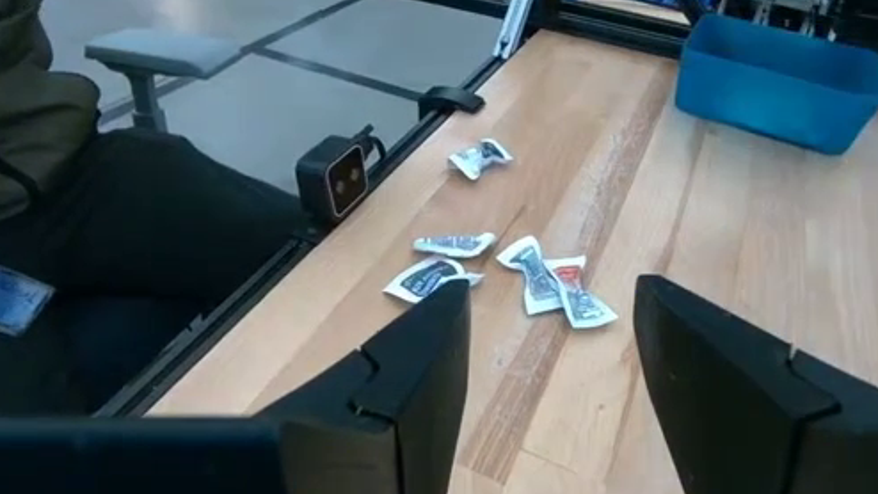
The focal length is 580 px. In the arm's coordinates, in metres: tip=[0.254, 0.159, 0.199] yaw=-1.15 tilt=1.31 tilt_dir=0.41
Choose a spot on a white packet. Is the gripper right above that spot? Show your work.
White packet: pixel (521, 256)
Where the gripper would land: below the image
Gap right in the image ≈ 0.013 m
Gap up in the image ≈ 0.224 m
Image right, in the arm's axes = (cos(yaw), sin(yaw)) = (cos(-1.15), sin(-1.15)) = (0.408, -0.913)
Image up, in the arm's axes = (-sin(yaw), cos(yaw)) = (0.913, 0.408)
Move = gap right × image right + gap up × image up = 0.013 × (0.408, -0.913) + 0.224 × (0.913, 0.408) = (0.210, 0.080) m
Goal = tip + move = (0.254, 0.159) + (0.210, 0.080) = (0.464, 0.239) m
Length of the move = √(0.210² + 0.080²) = 0.225 m
Lined up (within 0.02 m)? 0.225 ≥ 0.02, so no
